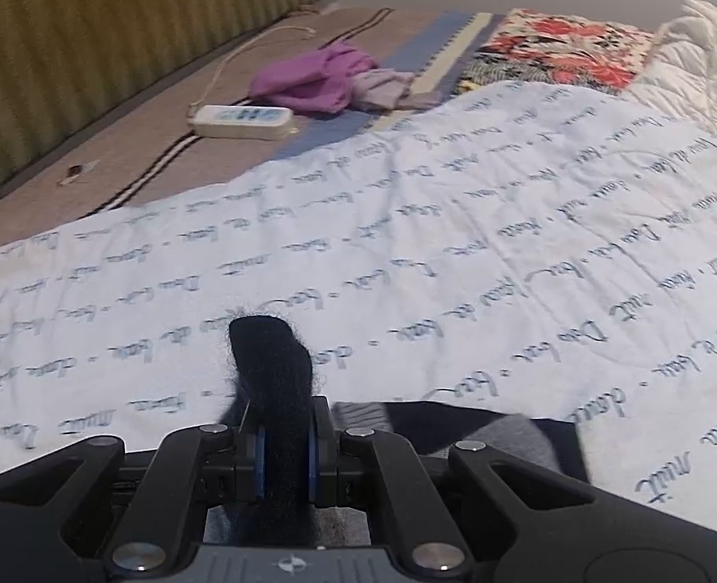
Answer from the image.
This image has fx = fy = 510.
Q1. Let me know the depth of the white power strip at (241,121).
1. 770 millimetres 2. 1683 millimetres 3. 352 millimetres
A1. 1. 770 millimetres

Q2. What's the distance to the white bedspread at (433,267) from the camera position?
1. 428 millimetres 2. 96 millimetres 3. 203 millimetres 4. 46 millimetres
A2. 1. 428 millimetres

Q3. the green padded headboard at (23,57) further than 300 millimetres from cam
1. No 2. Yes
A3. 2. Yes

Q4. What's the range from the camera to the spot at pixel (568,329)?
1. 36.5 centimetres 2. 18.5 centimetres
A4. 1. 36.5 centimetres

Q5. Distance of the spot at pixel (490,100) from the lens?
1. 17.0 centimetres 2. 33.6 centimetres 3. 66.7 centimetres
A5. 3. 66.7 centimetres

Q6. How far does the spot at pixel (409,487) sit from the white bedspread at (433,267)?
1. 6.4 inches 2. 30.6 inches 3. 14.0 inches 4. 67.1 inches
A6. 3. 14.0 inches

